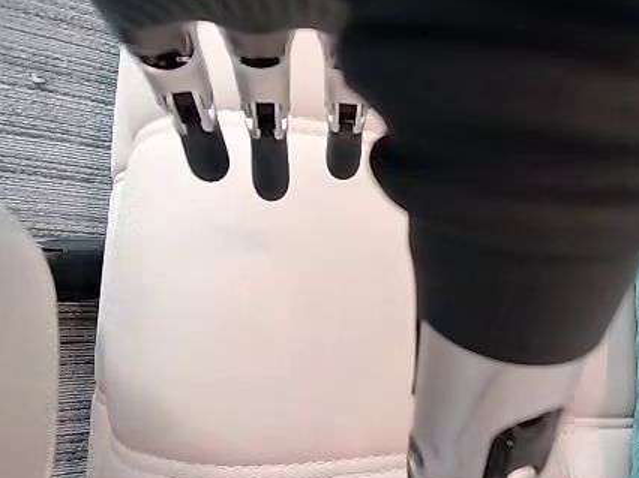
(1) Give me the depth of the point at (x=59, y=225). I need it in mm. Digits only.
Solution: 590
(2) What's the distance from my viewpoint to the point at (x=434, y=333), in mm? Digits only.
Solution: 67
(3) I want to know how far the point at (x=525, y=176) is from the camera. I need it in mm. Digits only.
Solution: 54
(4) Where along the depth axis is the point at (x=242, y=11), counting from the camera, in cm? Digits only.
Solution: 7.2
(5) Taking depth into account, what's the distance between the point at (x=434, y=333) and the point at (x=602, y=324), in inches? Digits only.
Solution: 0.9
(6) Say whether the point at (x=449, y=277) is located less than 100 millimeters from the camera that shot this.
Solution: Yep.
